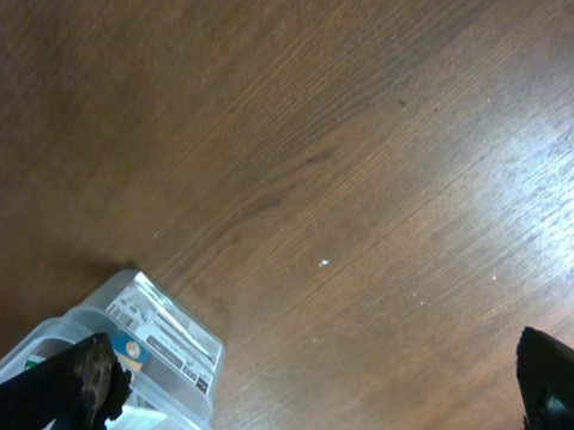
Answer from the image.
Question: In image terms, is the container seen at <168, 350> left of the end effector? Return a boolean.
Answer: true

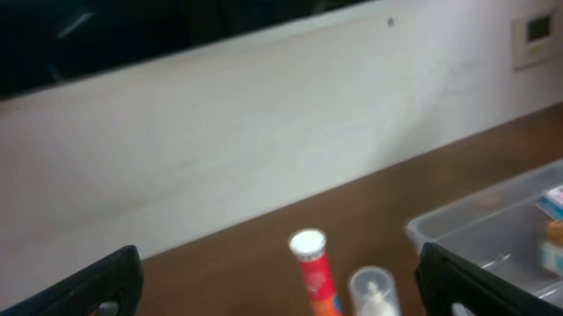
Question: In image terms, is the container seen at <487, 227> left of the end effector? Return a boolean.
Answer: false

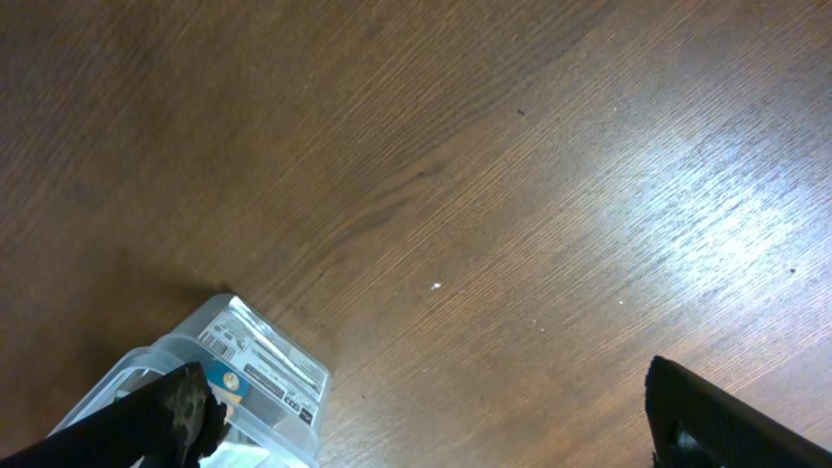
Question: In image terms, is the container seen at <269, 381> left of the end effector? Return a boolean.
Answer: true

